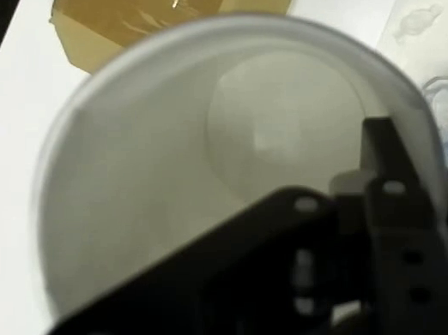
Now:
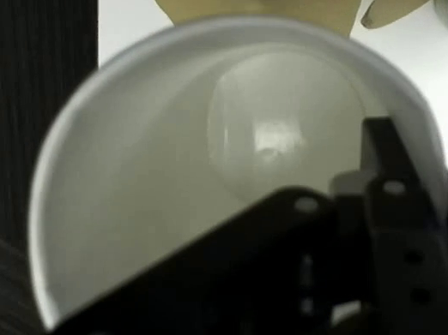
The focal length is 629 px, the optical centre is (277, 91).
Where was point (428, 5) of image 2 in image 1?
hidden
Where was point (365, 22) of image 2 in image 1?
hidden
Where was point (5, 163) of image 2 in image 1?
out of view
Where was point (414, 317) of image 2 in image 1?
on the gripper
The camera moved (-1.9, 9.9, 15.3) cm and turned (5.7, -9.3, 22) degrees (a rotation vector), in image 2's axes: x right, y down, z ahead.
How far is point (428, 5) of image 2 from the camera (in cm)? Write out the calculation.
Match in image 1: hidden, so can't triangulate
Depth ≈ 35.6 cm
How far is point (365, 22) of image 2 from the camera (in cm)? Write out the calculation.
Match in image 1: hidden, so can't triangulate
Depth ≈ 31.3 cm
